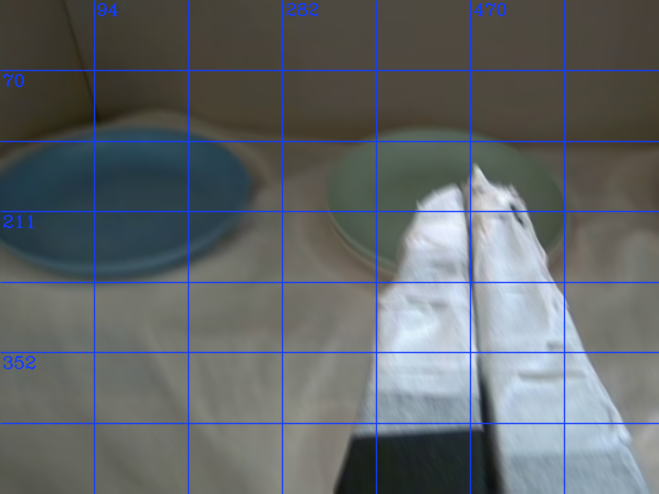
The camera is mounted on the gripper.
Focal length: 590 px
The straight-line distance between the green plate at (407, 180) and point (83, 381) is 11.1 in.
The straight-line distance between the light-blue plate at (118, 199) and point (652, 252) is 16.7 in.
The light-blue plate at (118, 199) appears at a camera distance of 20.0 in.
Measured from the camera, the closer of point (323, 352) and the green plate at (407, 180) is point (323, 352).
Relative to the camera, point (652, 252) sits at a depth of 15.6 in.
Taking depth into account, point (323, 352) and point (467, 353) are 12.2 in apart.
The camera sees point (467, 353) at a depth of 3.4 in.
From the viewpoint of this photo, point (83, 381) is 16.8 in away.
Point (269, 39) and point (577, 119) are 13.4 in apart.
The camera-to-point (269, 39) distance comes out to 24.2 in.
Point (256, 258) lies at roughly 17.7 in from the camera.
